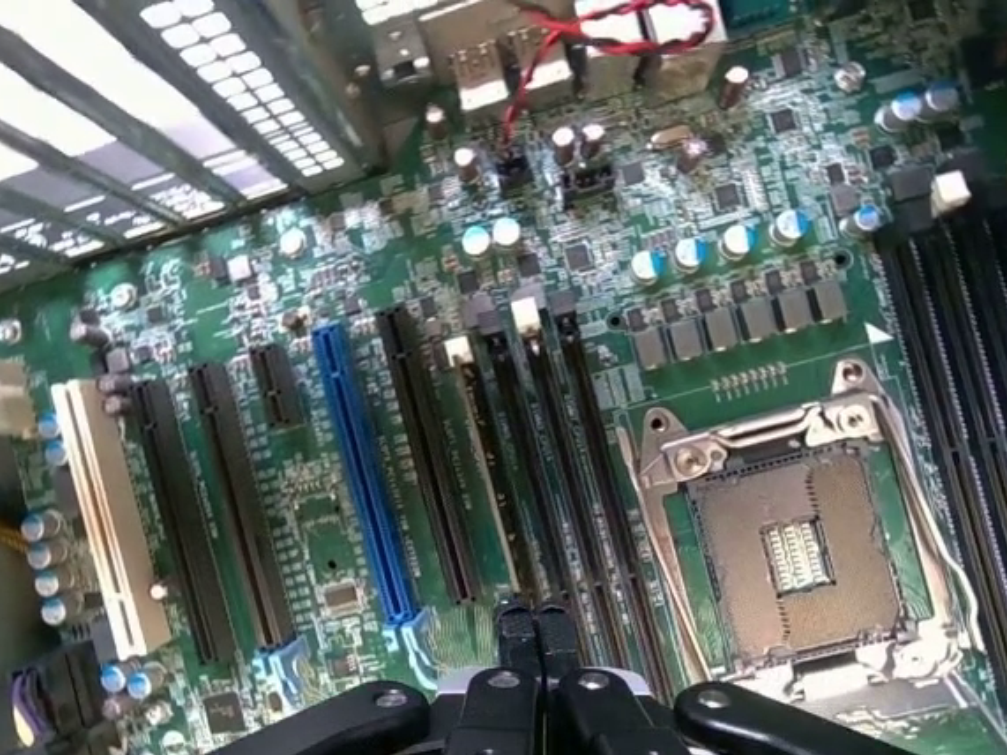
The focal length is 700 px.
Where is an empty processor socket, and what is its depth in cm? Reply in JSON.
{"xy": [789, 540], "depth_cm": 20.0}
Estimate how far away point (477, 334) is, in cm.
20.8
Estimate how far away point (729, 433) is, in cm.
19.9
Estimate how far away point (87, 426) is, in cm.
20.8
